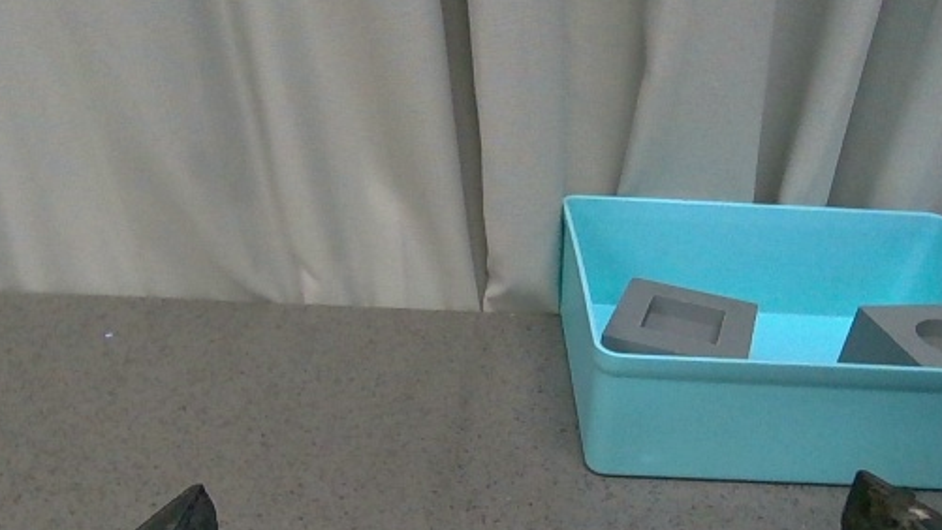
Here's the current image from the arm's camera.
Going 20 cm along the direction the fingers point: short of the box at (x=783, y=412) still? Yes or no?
Yes
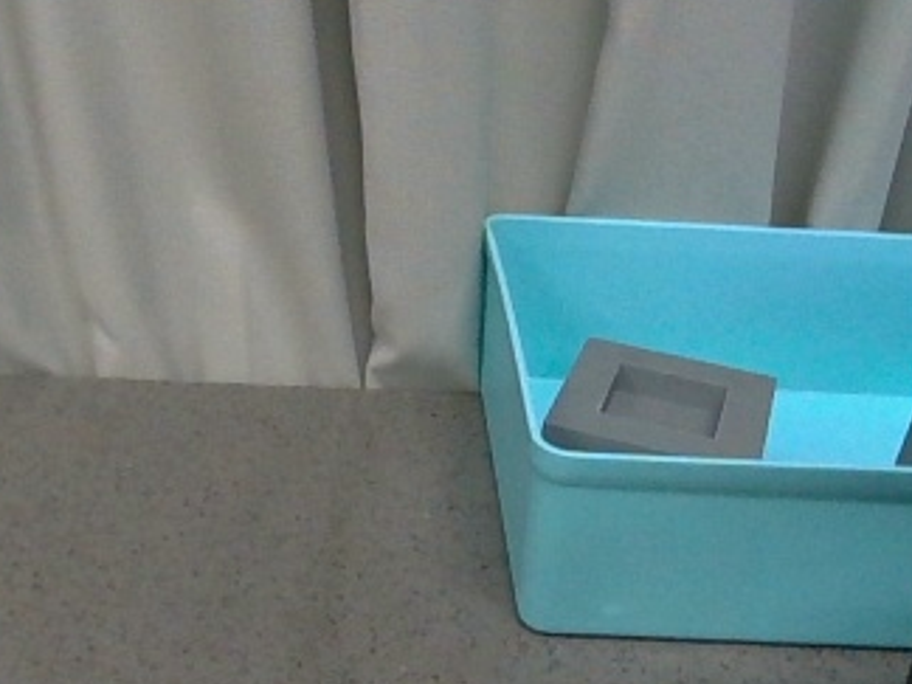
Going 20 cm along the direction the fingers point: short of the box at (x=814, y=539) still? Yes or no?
Yes
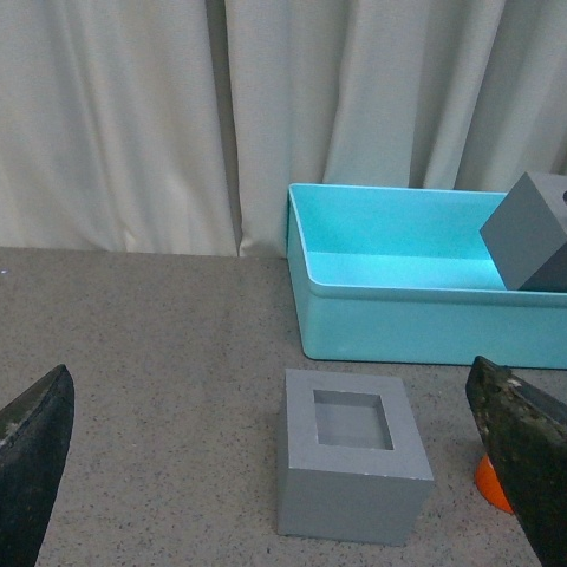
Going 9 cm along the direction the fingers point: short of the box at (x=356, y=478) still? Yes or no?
Yes
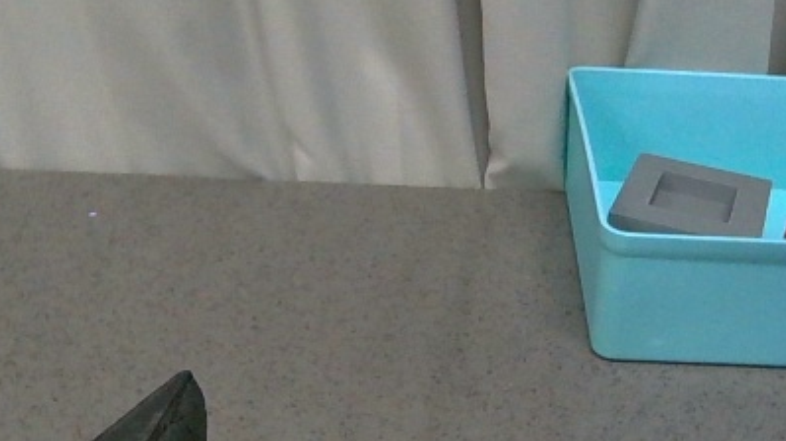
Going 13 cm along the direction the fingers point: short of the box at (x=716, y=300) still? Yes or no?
Yes
